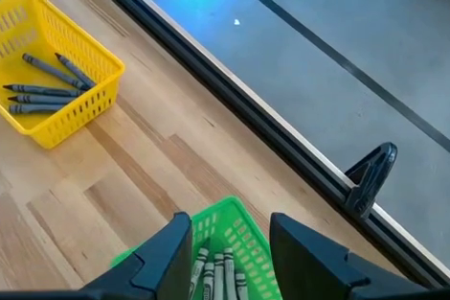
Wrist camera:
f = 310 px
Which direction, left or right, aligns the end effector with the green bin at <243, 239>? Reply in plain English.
Right, I think.

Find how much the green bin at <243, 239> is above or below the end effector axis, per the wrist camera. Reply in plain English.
Jog 91 millimeters down.

